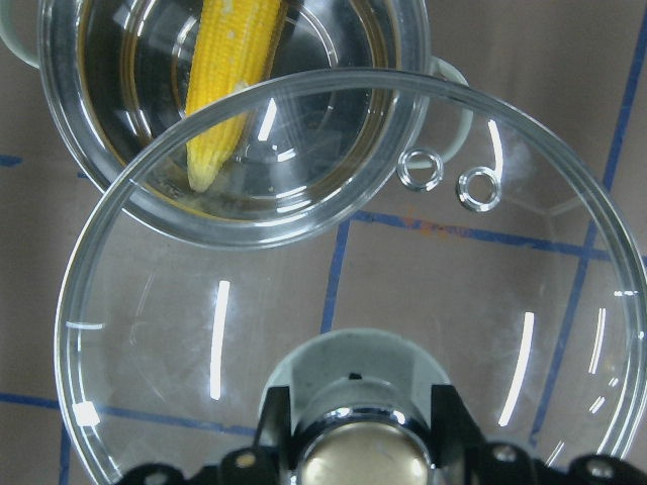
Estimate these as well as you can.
Where along the depth axis is pixel <100, 221>, counting from the camera? I need it in millimeters.
191 mm.
Can you tell me whether pixel <67, 391> or pixel <426, 247> is closer to the camera?
Pixel <67, 391>.
Distance from pixel <67, 391> to pixel <100, 221>? I need it in millimeters.
73 mm.
